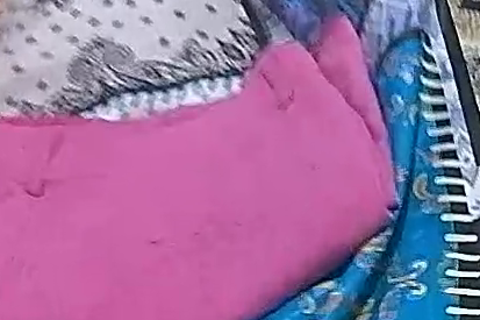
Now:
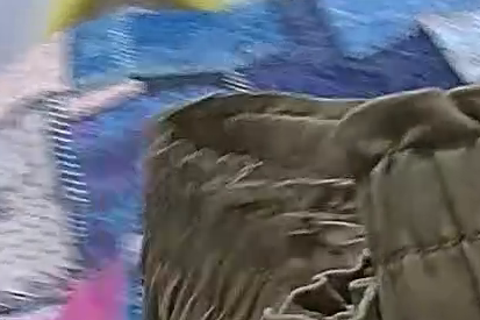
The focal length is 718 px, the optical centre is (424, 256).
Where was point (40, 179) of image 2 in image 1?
out of view
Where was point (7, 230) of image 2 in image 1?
out of view
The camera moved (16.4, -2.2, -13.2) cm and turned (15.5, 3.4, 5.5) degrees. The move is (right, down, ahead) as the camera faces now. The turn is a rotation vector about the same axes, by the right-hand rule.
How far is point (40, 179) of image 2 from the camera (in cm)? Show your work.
Match in image 1: out of view, so can't triangulate
Estimated depth ≈ 63.5 cm
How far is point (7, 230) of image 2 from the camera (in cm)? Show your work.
Match in image 1: out of view, so can't triangulate
Estimated depth ≈ 58.6 cm
